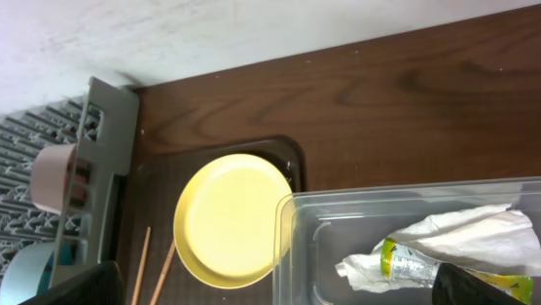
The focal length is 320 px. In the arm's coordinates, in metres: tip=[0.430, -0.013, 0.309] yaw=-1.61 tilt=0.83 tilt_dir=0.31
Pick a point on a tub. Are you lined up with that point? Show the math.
Tub: at (296, 283)
Going straight down, the gripper lands at: (366, 287)
Error right in the image ~ -0.063 m
Error up in the image ~ 0.004 m
Image right, in the arm's axes = (cos(yaw), sin(yaw)) = (cos(-1.61), sin(-1.61)) = (-0.039, -0.999)
Image up, in the arm's axes = (-sin(yaw), cos(yaw)) = (0.999, -0.039)
Move = error right * image right + error up * image up = -0.063 * (-0.039, -0.999) + 0.004 * (0.999, -0.039) = (0.006, 0.063) m
Goal = tip + move = (0.430, -0.013) + (0.006, 0.063) = (0.436, 0.050) m
Distance to move = sqrt(0.006**2 + 0.063**2) = 0.063 m
Lined up (within 0.02 m)? 0.063 >= 0.02, so no
